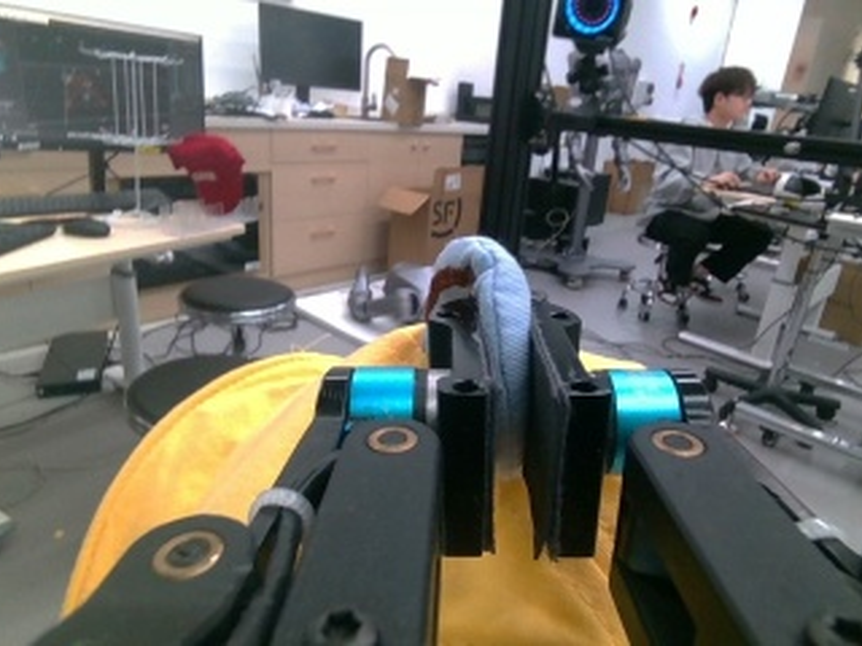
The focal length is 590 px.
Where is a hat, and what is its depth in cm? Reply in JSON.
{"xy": [206, 154], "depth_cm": 146.6}
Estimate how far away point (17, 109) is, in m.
1.402
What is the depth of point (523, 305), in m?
0.127
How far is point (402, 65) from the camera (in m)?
3.075
